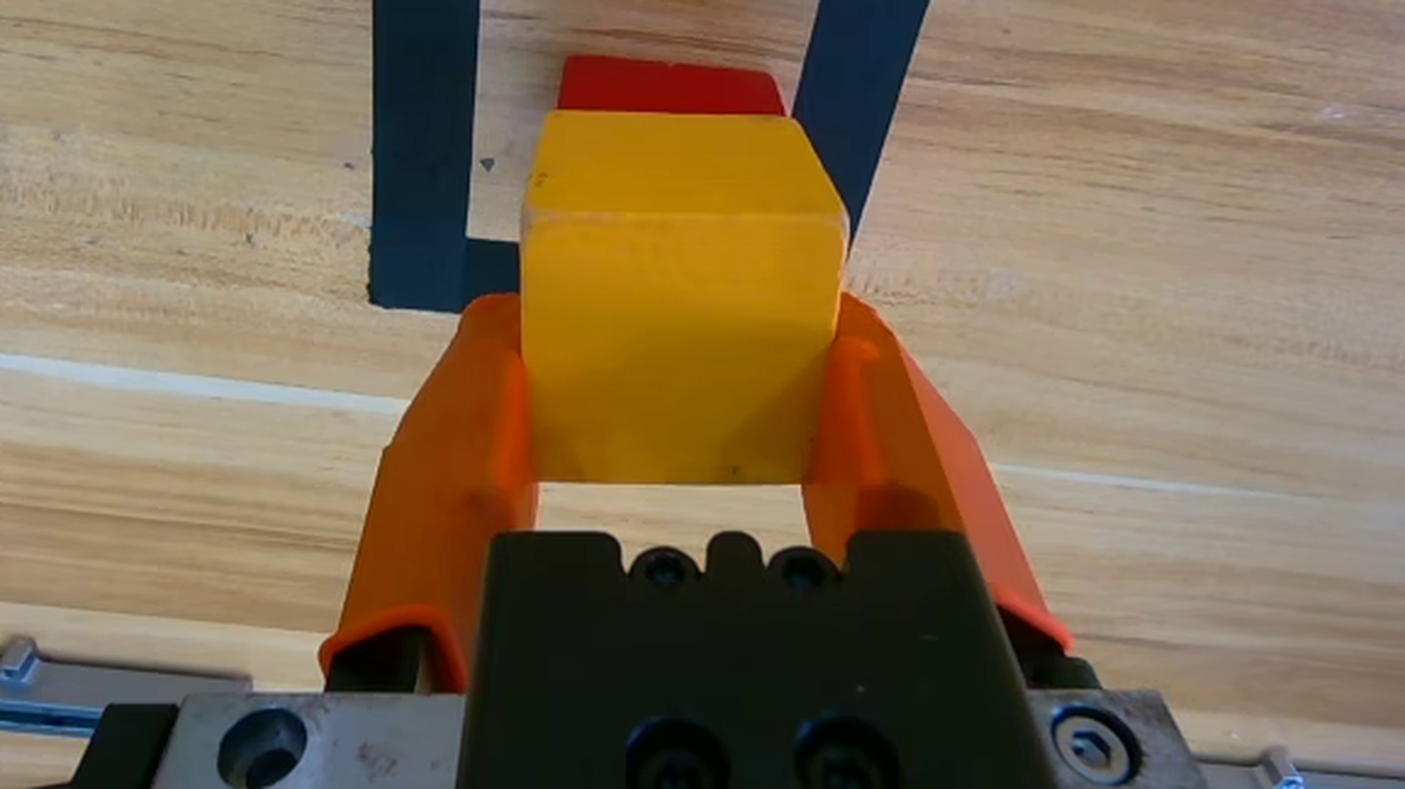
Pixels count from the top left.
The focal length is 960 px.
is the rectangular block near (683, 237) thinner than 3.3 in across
Yes
